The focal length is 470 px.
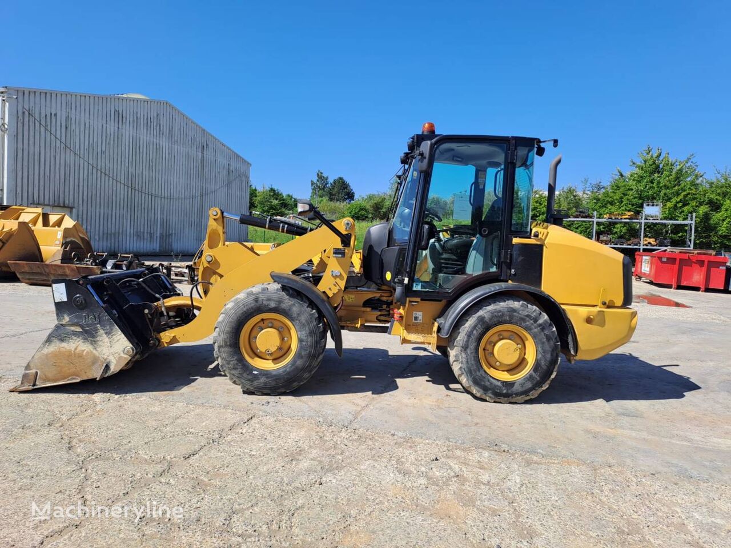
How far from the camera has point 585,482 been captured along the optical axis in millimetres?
3062

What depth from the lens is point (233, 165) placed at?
28.0 metres

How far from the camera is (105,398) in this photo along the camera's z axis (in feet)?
13.7

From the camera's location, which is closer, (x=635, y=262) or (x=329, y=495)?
(x=329, y=495)

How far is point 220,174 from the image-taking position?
26.7 metres

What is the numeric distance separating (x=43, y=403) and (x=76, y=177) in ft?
58.7

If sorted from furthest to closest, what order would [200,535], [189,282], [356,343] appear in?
1. [356,343]
2. [189,282]
3. [200,535]

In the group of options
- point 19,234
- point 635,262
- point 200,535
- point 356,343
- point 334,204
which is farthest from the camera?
point 334,204

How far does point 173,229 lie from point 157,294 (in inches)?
760

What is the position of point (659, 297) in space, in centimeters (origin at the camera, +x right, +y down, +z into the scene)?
(941, 76, 1495)

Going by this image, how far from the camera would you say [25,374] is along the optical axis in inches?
166

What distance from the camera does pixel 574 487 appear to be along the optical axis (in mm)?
2988

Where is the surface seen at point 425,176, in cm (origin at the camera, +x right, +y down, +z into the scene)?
(59, -96, 462)

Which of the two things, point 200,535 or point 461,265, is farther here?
point 461,265

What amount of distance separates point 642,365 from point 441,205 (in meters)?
4.01

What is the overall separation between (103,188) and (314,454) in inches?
796

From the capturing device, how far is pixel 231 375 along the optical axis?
14.3ft

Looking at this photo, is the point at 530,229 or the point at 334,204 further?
the point at 334,204

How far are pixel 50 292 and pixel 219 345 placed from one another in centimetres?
869

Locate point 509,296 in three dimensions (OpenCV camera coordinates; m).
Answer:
(1.39, 0.22, 4.52)

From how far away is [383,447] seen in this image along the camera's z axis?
3.44 m

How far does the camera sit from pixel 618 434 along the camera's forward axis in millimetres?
3926

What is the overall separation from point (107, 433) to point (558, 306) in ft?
13.0
